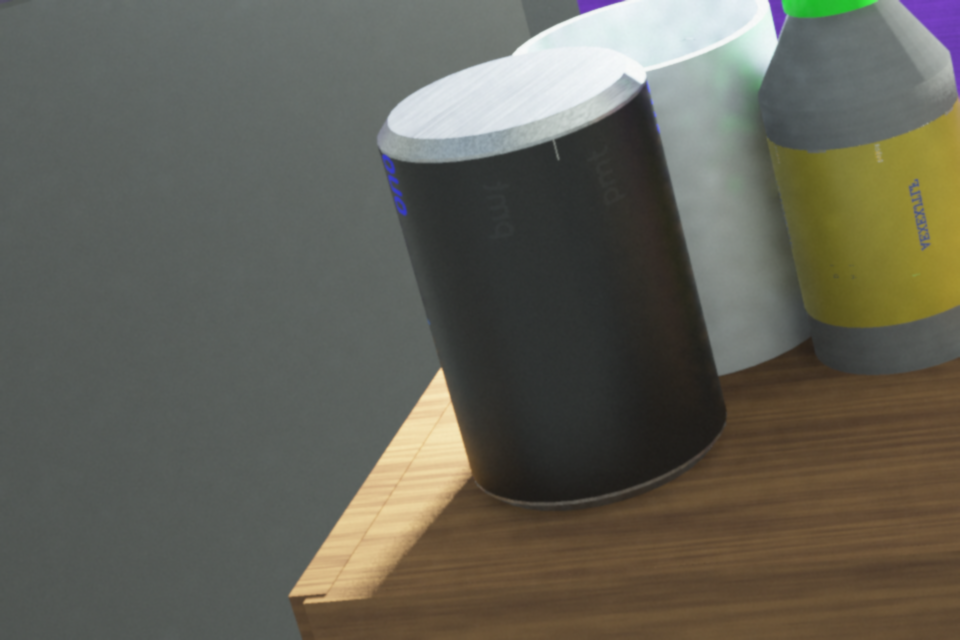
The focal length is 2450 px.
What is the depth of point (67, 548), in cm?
224.5
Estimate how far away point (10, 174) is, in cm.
212.2
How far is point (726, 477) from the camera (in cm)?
66.1
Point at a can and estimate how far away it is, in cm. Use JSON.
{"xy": [555, 277], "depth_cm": 63.5}
